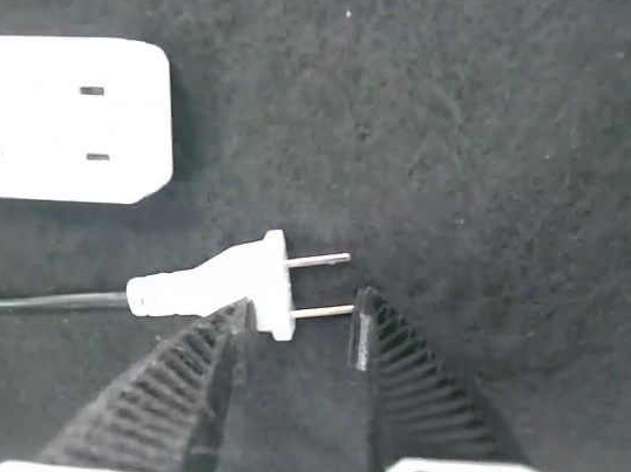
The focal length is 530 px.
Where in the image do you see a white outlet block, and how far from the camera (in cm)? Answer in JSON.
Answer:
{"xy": [43, 115], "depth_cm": 9.7}

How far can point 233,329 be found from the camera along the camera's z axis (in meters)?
0.110

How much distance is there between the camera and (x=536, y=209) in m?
0.113

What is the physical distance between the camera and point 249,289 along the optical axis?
11.7cm

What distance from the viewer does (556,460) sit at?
132 mm

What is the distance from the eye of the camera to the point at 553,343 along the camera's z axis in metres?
0.122

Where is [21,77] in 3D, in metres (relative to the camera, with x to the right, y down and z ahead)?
(-0.053, -0.029, 0.095)

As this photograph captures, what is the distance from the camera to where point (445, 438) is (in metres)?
0.088

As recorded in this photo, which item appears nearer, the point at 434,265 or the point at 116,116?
the point at 116,116

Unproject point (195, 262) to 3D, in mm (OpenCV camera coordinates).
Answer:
(-27, 6, 119)

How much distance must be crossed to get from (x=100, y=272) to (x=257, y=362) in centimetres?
4.2

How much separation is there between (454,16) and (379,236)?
0.148 feet

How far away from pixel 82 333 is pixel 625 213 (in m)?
0.123

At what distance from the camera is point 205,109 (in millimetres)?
109

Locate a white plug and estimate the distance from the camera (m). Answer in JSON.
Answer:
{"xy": [221, 287], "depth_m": 0.119}

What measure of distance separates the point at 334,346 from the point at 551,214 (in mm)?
55

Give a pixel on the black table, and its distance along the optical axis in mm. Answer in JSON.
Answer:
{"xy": [507, 108], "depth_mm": 107}

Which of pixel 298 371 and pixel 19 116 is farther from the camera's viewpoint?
pixel 298 371

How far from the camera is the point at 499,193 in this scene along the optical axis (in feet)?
0.368
